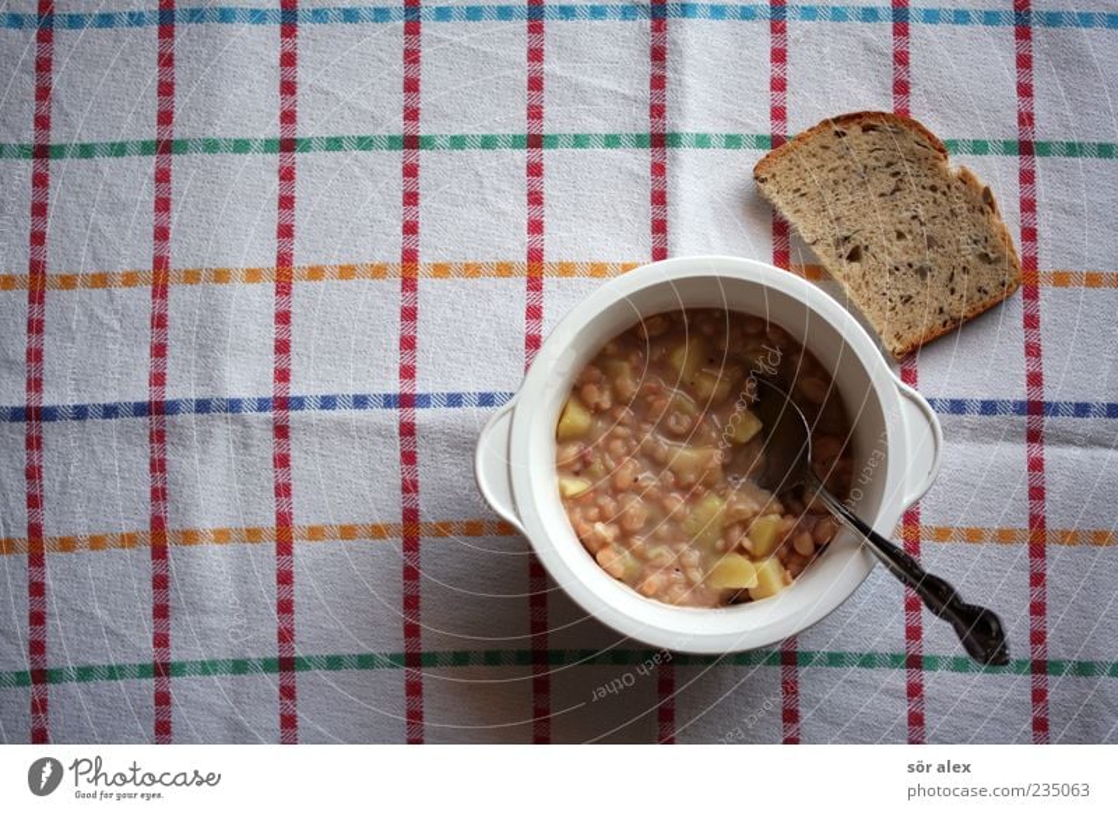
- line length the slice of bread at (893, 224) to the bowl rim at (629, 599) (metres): 0.211
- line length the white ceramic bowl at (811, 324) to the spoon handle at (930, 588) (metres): 0.114
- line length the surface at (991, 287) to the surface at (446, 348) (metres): 0.240
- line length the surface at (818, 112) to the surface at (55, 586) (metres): 0.398
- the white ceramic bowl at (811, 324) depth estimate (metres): 0.647
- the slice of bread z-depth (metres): 0.721
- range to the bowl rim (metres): 0.647
